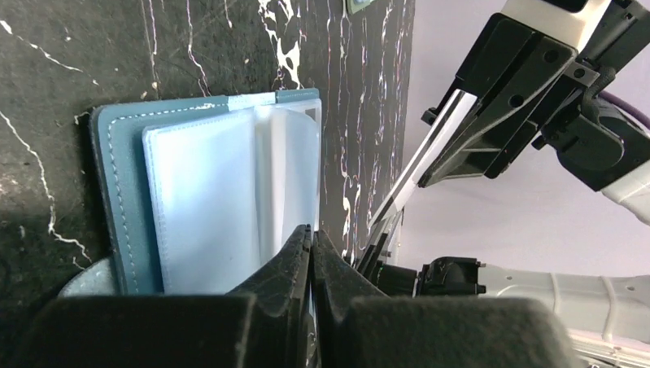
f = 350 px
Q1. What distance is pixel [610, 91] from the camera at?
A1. about 57.4 cm

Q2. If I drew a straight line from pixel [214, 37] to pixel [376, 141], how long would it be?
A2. about 32.7 cm

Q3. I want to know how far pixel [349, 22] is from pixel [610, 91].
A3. about 52.8 cm

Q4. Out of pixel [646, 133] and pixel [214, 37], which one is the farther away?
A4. pixel [646, 133]

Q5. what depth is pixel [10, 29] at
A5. about 7.1 cm

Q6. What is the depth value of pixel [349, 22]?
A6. about 28.0 cm

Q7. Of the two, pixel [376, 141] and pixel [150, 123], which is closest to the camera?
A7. pixel [150, 123]

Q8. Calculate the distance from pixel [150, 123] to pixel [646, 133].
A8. about 38.0 cm

